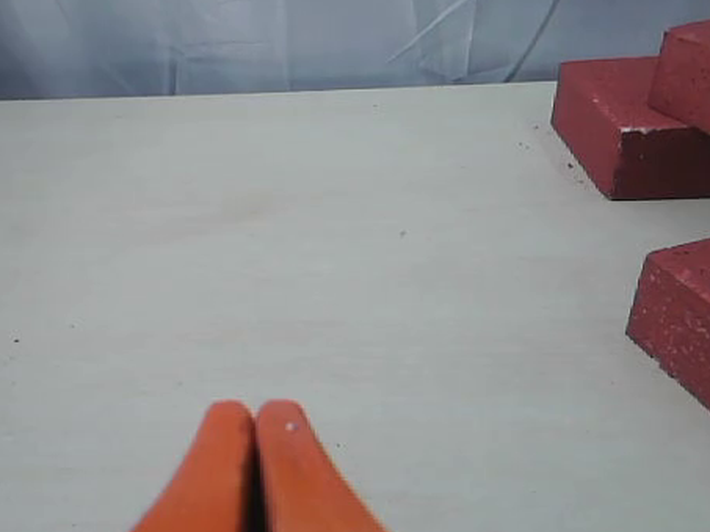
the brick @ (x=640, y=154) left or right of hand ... right
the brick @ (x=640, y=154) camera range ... 19 in
